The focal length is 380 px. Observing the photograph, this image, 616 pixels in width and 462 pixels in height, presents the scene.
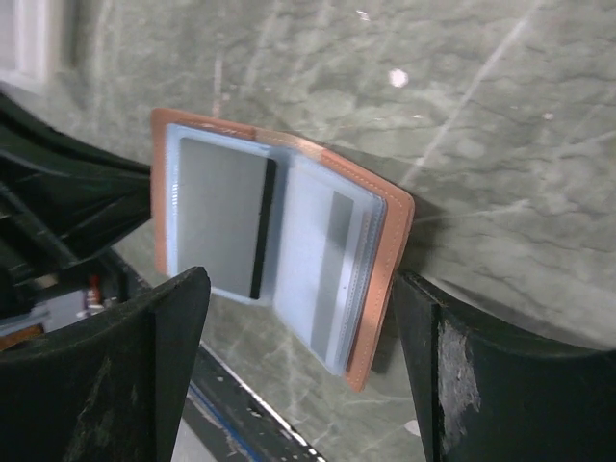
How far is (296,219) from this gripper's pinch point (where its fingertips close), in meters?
0.040

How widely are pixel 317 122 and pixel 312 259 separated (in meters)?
0.064

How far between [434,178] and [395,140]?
2.3 cm

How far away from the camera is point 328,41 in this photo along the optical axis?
0.538ft

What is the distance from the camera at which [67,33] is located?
349 millimetres

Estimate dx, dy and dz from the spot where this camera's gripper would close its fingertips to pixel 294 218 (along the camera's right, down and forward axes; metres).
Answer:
(-0.007, -0.022, 0.034)

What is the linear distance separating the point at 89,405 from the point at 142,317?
0.090 feet

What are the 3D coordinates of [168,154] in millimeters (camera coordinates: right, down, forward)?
(-77, -39, 200)

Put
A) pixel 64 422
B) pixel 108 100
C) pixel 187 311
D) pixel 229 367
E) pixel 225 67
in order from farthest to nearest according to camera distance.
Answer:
pixel 108 100
pixel 229 367
pixel 225 67
pixel 187 311
pixel 64 422

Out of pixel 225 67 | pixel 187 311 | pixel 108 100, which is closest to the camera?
pixel 187 311

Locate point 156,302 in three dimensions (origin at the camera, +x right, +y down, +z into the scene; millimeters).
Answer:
(-45, 21, 106)

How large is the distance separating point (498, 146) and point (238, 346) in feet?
0.722

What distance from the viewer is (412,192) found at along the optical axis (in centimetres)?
15.4

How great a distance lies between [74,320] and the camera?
56.6 cm

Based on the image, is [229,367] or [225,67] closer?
[225,67]

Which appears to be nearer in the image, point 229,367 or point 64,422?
point 64,422

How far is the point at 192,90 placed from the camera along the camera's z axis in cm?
23.8

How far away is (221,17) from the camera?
20.5cm

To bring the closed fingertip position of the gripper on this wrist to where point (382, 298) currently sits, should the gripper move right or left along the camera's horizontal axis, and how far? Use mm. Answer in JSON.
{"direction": "right", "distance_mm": 31}

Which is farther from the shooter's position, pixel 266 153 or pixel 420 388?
pixel 266 153

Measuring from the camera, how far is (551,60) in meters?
0.113

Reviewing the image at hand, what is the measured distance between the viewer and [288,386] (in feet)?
0.800

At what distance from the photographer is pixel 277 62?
0.610 ft

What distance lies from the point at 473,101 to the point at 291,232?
9.9cm

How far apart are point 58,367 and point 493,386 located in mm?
74

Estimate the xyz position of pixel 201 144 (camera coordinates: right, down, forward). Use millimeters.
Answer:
(-57, -42, 190)

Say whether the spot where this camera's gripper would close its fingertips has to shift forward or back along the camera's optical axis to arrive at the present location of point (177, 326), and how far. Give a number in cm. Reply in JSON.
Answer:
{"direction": "back", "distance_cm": 3.4}
